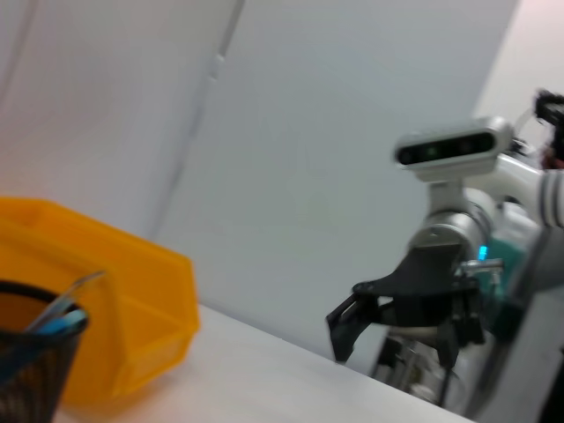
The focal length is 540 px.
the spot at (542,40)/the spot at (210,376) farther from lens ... The spot at (542,40)
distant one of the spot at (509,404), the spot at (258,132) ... The spot at (509,404)
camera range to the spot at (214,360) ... 0.640 m
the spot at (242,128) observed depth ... 0.857 m
